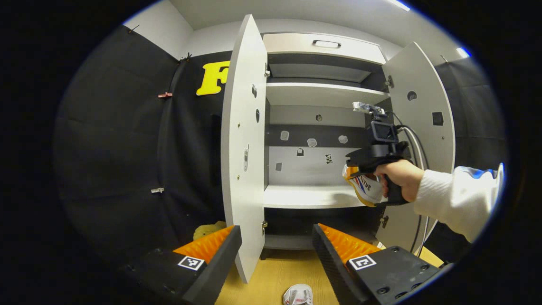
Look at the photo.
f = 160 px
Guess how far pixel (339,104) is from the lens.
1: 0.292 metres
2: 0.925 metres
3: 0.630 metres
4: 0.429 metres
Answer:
3
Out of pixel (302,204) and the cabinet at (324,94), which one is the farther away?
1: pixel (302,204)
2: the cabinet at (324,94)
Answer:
2
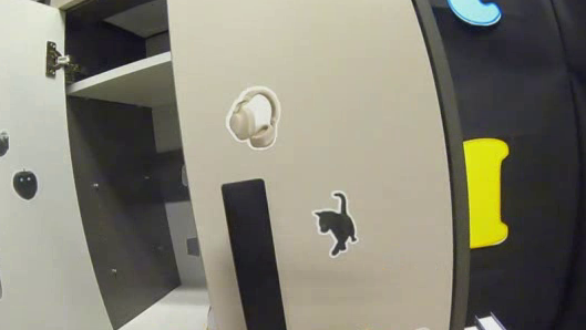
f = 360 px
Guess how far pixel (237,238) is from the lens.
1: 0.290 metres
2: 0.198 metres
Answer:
1
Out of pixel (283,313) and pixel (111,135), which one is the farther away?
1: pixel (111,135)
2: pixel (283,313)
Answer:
1
